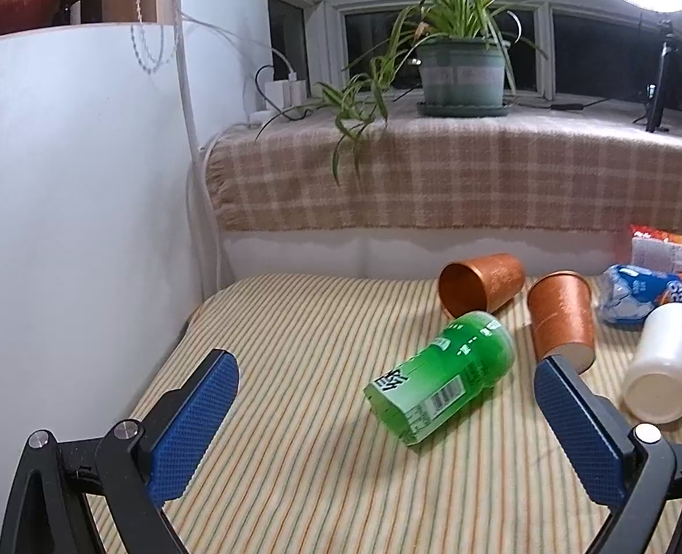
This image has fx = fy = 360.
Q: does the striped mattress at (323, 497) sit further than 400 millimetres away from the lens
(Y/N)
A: N
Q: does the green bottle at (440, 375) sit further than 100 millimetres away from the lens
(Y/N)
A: Y
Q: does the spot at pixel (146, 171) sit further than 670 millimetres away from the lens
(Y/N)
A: N
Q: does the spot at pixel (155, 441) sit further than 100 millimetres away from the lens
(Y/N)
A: N
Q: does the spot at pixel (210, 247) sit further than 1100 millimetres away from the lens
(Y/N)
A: N
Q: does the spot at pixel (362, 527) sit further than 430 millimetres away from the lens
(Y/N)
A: N
